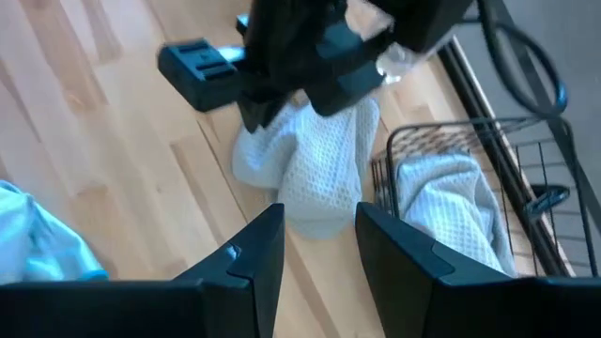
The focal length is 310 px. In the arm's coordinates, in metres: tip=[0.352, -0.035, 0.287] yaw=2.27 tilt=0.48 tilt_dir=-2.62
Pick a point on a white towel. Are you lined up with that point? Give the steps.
White towel: pixel (441, 203)
Going straight down, the gripper lands at: (288, 207)
Error right in the picture ≈ 0.180 m
Error up in the picture ≈ 0.006 m
Picture right, in the arm's axes = (cos(yaw), sin(yaw)) = (cos(2.27), sin(2.27)) = (-0.644, 0.765)
Picture up, in the arm's axes = (-sin(yaw), cos(yaw)) = (-0.765, -0.644)
Move = error right × picture right + error up × picture up = 0.180 × (-0.644, 0.765) + 0.006 × (-0.765, -0.644) = (-0.121, 0.134) m
Target = tip + move = (0.352, -0.035) + (-0.121, 0.134) = (0.231, 0.099) m
Distance to move = √((-0.121)² + 0.134²) = 0.181 m
Lined up (within 0.02 m)? 0.181 ≥ 0.02, so no
